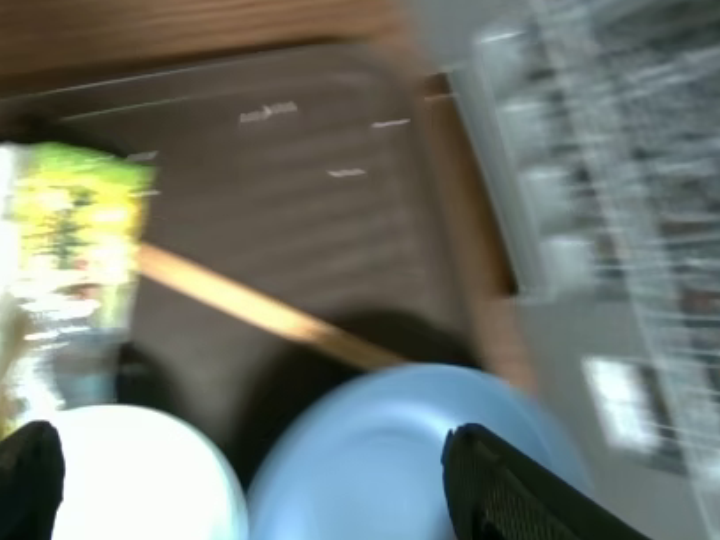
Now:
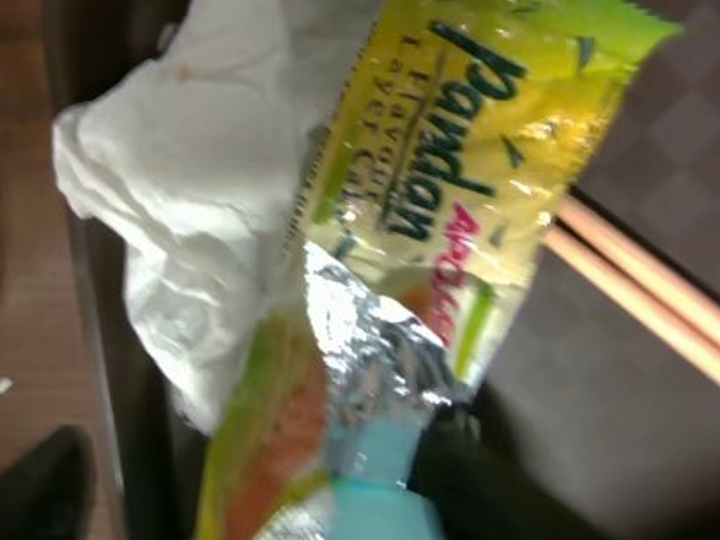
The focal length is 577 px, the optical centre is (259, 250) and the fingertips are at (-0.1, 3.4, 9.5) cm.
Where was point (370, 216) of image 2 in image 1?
[46, 264]
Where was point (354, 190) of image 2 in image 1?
[36, 253]
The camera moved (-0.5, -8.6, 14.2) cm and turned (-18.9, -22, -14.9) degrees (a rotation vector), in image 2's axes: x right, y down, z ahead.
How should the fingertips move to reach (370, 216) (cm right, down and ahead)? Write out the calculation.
Match in image 1: (46, 264)
Lens distortion: small
Corrected for the turn = (46, 264) rotated by (18.9, 22, 14.9) degrees = (299, 46)
Shift in y = 46 − 216 = -170 px
Pixels from centre = 46 − 250 = -204 px
Depth = (focal length × move down − pixels from centre × move ahead) ÷ shift = (577 × (-8.6) − (-204) × 14.2) ÷ (-170) = (-4962.2 − (-2896.8)) ÷ (-170) = -2065.4 ÷ (-170) = 12.1 cm
Right of the camera = (x − centre x) × depth ÷ focal length = (370 − 259) × 12.1 ÷ 577 = 2.3 cm
Down from the camera = (y − centre y) × depth ÷ focal length = (216 − 250) × 12.1 ÷ 577 = -0.7 cm
From the fingertips = (right, down, depth) − fingertips = (2.3, -0.7, 12.1) − (-0.1, 3.4, 9.5) = (2.4, -4.1, 2.6) cm
Between the fingers? no
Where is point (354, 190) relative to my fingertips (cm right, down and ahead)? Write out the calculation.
Match in image 1: (36, 253)
Lens distortion: small
Corrected for the turn = (36, 253) rotated by (18.9, 22, 14.9) degrees = (293, 32)
Shift in y = 32 − 190 = -158 px
Pixels from centre = 32 − 250 = -218 px
Depth = (focal length × move down − pixels from centre × move ahead) ÷ shift = (577 × (-8.6) − (-218) × 14.2) ÷ (-158) = (-4962.2 − (-3095.6)) ÷ (-158) = -1866.6 ÷ (-158) = 11.8 cm
Right of the camera = (x − centre x) × depth ÷ focal length = (354 − 259) × 11.8 ÷ 577 = 1.9 cm
Down from the camera = (y − centre y) × depth ÷ focal length = (190 − 250) × 11.8 ÷ 577 = -1.2 cm
From the fingertips = (right, down, depth) − fingertips = (1.9, -1.2, 11.8) − (-0.1, 3.4, 9.5) = (2.0, -4.6, 2.3) cm
Between the fingers? no
